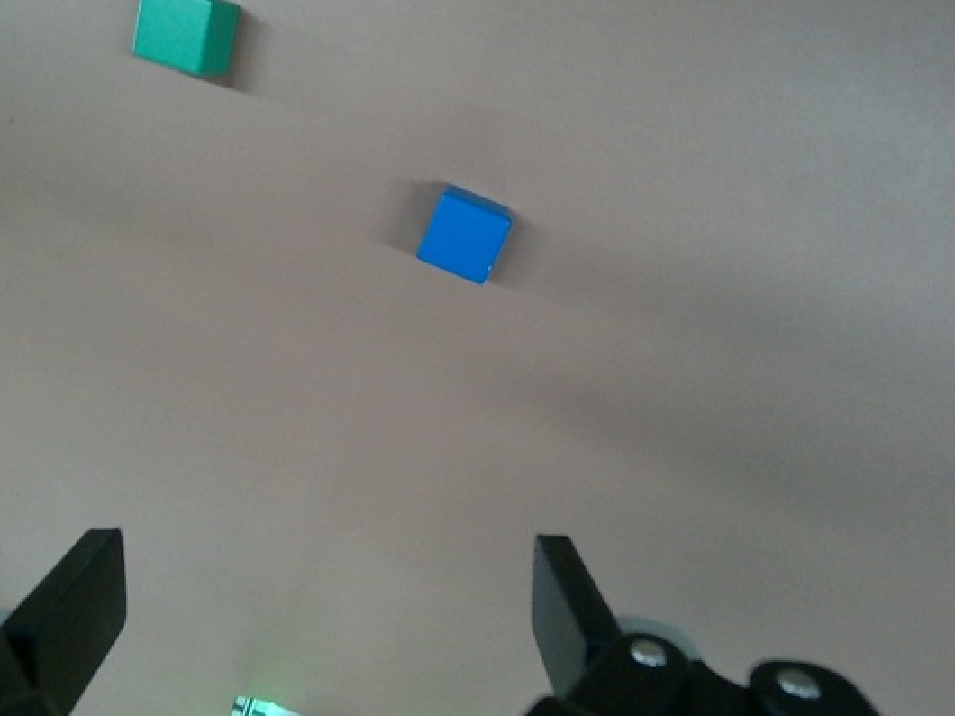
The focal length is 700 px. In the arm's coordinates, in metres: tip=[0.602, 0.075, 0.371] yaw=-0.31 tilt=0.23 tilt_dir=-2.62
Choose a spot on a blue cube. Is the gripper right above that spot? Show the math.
Blue cube: at (469, 229)
Going straight down, the gripper lands at: (435, 251)
Gap right in the picture ~ 0.023 m
Gap up in the picture ~ 0.015 m
Picture right, in the arm's axes = (cos(yaw), sin(yaw)) = (cos(-0.31), sin(-0.31)) = (0.952, -0.305)
Picture up, in the arm's axes = (-sin(yaw), cos(yaw)) = (0.305, 0.952)
Move = gap right * picture right + gap up * picture up = 0.023 * (0.952, -0.305) + 0.015 * (0.305, 0.952) = (0.026, 0.007) m
Target = tip + move = (0.602, 0.075) + (0.026, 0.007) = (0.628, 0.082) m
Distance to move = sqrt(0.026**2 + 0.007**2) = 0.027 m
Lined up (within 0.02 m)? 0.027 >= 0.02, so no
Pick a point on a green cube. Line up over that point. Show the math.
Green cube: at (184, 31)
Going straight down, the gripper lands at: (435, 251)
Gap right in the picture ~ -0.162 m
Gap up in the picture ~ 0.143 m
Picture right, in the arm's axes = (cos(yaw), sin(yaw)) = (cos(-0.31), sin(-0.31)) = (0.952, -0.305)
Picture up, in the arm's axes = (-sin(yaw), cos(yaw)) = (0.305, 0.952)
Move = gap right * picture right + gap up * picture up = -0.162 * (0.952, -0.305) + 0.143 * (0.305, 0.952) = (-0.111, 0.186) m
Target = tip + move = (0.602, 0.075) + (-0.111, 0.186) = (0.491, 0.261) m
Distance to move = sqrt((-0.111)**2 + 0.186**2) = 0.217 m
Lined up to begin with (within 0.02 m)? 0.217 >= 0.02, so no
